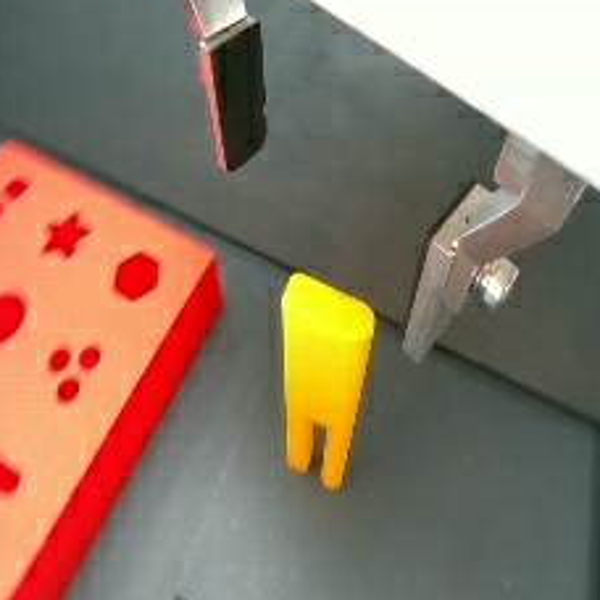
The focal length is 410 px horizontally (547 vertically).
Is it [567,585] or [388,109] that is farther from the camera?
[388,109]

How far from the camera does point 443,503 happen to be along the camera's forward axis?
283 millimetres

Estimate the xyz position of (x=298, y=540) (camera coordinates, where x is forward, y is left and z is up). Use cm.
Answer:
(27.2, 0.1, -12.1)

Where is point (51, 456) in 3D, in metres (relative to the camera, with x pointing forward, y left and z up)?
(0.245, 0.149, -0.071)

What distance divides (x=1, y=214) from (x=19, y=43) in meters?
0.19

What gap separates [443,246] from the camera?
105mm

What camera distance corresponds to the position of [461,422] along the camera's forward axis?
311 mm

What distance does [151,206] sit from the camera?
1.339 feet

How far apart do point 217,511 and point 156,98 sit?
0.937 feet

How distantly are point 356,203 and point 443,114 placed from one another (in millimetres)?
83

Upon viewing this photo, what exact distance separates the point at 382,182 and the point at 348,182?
0.092 ft

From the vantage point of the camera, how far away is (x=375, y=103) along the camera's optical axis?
326 mm

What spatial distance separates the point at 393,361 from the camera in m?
0.33

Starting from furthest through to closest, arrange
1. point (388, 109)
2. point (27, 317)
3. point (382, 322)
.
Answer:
point (382, 322) > point (388, 109) > point (27, 317)

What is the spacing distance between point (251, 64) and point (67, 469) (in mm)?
206

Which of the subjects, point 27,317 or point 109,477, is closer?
point 109,477

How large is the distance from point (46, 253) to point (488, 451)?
35.3 cm

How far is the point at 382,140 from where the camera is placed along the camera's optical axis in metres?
0.33

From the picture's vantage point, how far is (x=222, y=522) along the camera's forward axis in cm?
27.7

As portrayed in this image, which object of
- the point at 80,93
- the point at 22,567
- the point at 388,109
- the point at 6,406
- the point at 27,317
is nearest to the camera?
the point at 22,567

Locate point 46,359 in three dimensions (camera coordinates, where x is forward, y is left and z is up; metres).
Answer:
(0.274, 0.171, -0.030)

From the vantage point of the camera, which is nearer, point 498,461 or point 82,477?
point 82,477

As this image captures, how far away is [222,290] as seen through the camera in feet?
1.20
